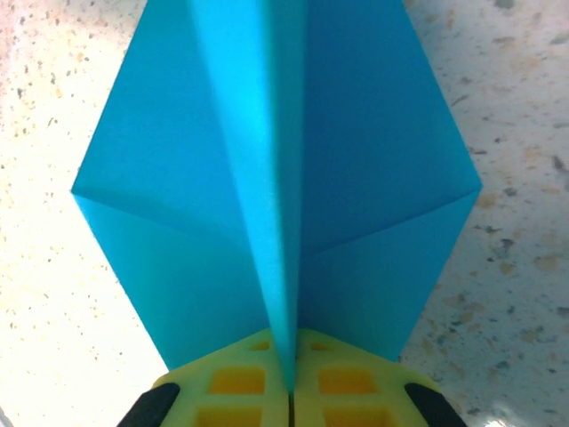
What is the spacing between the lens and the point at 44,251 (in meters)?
0.161

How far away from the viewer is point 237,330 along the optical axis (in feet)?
0.286

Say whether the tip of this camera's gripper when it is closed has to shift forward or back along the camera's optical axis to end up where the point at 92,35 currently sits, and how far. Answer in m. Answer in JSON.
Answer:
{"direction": "forward", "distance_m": 0.029}

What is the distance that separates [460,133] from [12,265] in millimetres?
213

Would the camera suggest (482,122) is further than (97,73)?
No

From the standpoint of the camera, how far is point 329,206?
0.076 meters

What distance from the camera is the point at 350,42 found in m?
0.071

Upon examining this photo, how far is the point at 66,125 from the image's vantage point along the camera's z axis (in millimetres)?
137

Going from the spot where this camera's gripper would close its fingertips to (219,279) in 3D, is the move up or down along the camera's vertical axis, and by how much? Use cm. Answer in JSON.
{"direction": "up", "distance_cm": 2.0}

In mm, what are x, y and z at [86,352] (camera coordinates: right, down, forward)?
(-91, 62, 157)

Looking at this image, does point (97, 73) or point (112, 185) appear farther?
point (97, 73)

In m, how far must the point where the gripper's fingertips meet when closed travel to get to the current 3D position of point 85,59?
0.123

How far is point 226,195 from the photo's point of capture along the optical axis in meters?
0.080

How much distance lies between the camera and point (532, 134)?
0.216ft

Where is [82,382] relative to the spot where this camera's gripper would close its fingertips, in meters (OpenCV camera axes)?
(-0.098, 0.043, 0.070)

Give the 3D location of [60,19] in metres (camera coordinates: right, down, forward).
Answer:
(-0.084, -0.074, 0.129)

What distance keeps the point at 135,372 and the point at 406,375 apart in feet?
0.388

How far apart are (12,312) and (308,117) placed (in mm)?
206

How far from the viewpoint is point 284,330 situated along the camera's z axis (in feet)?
0.215

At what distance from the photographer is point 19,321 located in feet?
0.608

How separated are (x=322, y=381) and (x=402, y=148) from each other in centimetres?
5.0

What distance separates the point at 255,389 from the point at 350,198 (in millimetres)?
44

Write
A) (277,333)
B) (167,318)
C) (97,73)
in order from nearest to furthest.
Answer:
(277,333)
(167,318)
(97,73)

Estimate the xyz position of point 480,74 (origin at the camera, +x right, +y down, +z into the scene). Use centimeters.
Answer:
(3.9, -2.8, 6.8)

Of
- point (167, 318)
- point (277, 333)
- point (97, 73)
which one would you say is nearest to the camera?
point (277, 333)

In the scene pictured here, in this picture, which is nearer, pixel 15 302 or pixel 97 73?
pixel 97 73
